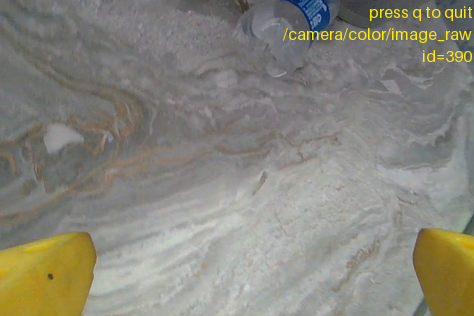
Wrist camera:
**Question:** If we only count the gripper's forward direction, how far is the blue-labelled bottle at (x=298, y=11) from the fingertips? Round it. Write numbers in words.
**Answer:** twenty-one centimetres

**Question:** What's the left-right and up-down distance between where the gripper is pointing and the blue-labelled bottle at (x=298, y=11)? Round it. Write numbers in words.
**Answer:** right by four centimetres, up by four centimetres

